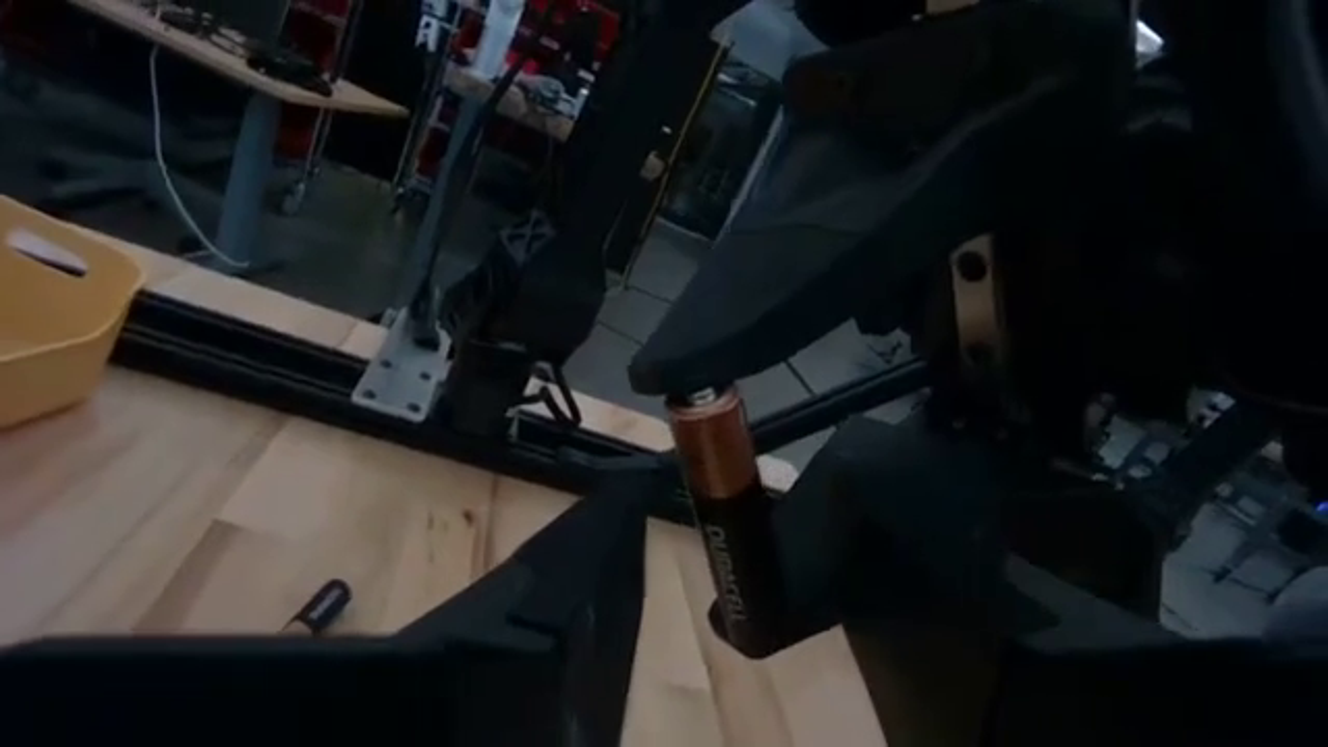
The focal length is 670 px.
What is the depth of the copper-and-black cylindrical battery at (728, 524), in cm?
9.2
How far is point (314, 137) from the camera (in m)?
2.909
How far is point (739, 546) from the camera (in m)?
0.092
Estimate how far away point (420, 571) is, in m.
0.369
